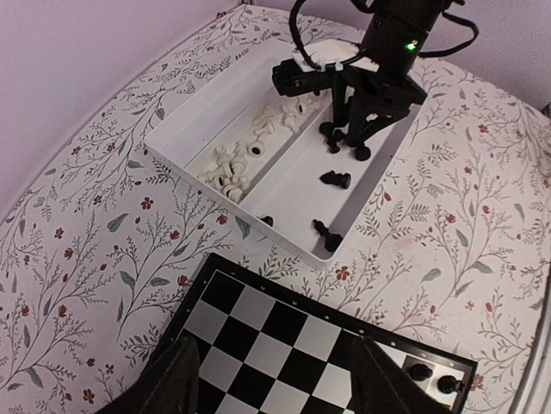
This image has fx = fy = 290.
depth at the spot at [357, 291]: 0.264 m
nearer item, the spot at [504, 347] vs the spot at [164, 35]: the spot at [504, 347]
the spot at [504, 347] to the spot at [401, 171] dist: 0.234 m
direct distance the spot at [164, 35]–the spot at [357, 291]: 0.570 m
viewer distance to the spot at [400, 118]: 0.281 m
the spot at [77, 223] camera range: 0.326 m
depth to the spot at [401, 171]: 0.325 m
